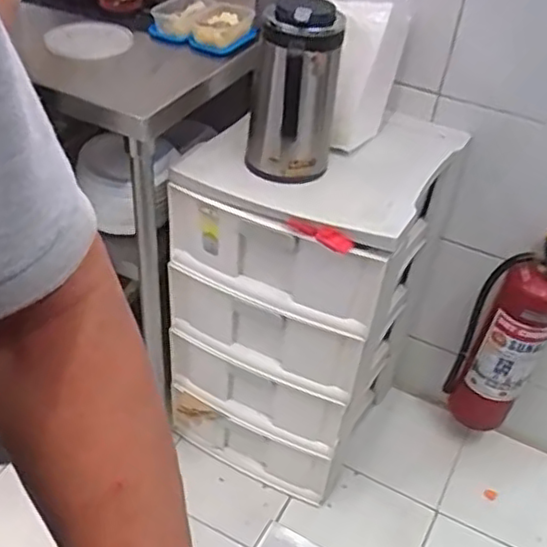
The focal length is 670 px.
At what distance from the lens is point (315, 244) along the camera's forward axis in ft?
3.55

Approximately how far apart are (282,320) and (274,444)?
37.8 centimetres

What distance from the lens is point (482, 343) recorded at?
5.029 feet

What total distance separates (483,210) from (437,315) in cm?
32.9

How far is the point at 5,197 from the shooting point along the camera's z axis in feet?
0.85

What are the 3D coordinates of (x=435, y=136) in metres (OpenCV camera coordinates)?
(0.322, -0.270, 1.378)

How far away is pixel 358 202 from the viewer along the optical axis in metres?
1.18

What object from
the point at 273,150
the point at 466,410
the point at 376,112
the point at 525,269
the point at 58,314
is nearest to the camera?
the point at 58,314

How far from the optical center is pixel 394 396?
181.2 centimetres

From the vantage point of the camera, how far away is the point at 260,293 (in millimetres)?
1209

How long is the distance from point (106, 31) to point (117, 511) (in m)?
1.07

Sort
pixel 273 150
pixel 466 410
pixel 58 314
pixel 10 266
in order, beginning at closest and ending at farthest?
pixel 10 266 < pixel 58 314 < pixel 273 150 < pixel 466 410

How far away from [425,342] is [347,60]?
83.3 centimetres

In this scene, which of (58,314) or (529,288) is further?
(529,288)

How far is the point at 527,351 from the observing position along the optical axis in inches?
57.43

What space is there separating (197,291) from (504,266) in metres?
0.65

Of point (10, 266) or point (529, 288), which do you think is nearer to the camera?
point (10, 266)

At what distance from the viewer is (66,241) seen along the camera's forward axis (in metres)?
0.29

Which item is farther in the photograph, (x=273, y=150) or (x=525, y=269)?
(x=525, y=269)

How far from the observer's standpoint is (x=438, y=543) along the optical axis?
61.55 inches

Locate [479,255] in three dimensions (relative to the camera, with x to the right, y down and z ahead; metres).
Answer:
(0.462, -0.038, 1.533)

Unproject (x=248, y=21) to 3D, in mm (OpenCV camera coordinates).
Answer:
(-46, -439, 1214)

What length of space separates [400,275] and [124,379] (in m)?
1.20
